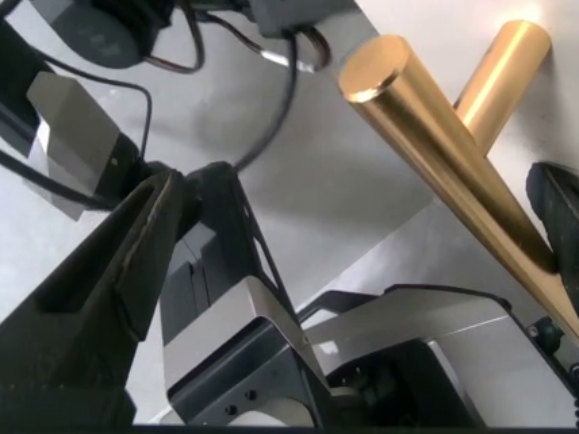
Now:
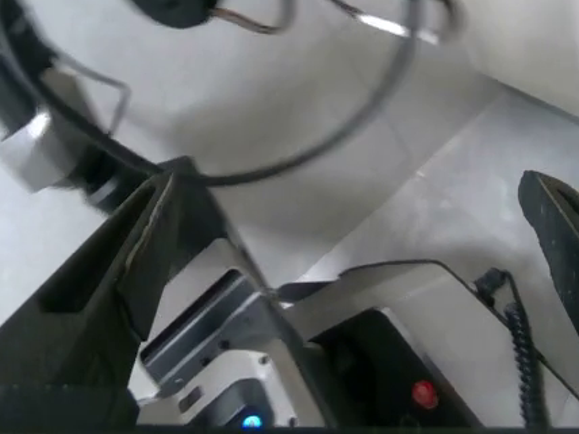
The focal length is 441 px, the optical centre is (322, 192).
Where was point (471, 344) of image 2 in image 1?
[523, 396]
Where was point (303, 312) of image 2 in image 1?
[345, 330]
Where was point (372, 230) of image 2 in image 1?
[433, 227]
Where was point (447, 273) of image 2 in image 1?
[501, 310]
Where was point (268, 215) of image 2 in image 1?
[322, 205]
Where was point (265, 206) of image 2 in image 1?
[319, 196]
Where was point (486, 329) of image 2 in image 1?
[543, 383]
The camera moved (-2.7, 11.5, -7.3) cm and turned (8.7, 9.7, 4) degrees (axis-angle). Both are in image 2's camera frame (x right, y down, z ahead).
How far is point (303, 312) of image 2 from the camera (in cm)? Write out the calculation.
In image 1: (345, 330)
Lens distortion: small
With the camera's turn undone = (345, 330) rotated by (-8.7, -9.7, -4) degrees = (282, 409)
Disparity in y = 409 - 312 = 97 px
Pixels from centre = 409 - 192 = 217 px
Depth = (focal length · move down - pixels from centre · move ahead) / disparity = (441 · 11.5 - 217 · (-7.3)) / 97 = (5071.5 - (-1584.1)) / 97 = 6655.6 / 97 = 68.6 cm
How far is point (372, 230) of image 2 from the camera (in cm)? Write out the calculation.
In image 1: (433, 227)
Lens distortion: small
With the camera's turn undone = (433, 227) rotated by (-8.7, -9.7, -4) degrees = (362, 289)
Disparity in y = 289 - 230 = 59 px
Pixels from centre = 289 - 192 = 97 px
Depth = (focal length · move down - pixels from centre · move ahead) / disparity = (441 · 11.5 - 97 · (-7.3)) / 59 = (5071.5 - (-708.1)) / 59 = 5779.6 / 59 = 98.0 cm
